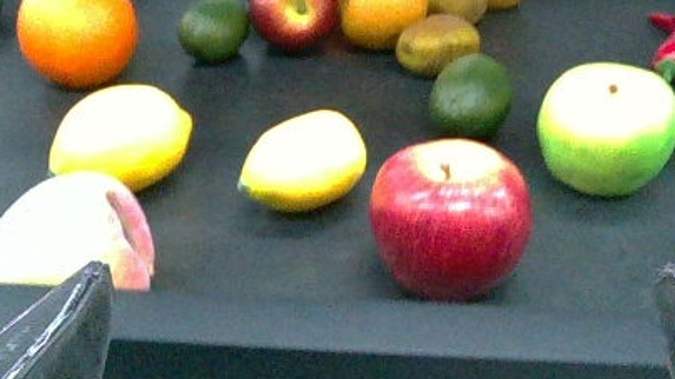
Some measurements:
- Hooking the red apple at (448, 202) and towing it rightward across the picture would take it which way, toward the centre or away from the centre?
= away from the centre
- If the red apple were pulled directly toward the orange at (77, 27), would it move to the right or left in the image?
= left
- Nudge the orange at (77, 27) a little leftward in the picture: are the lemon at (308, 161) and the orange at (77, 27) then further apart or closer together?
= further apart
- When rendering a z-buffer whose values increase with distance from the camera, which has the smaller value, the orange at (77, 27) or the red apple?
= the red apple
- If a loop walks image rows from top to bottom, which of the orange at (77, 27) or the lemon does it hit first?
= the orange
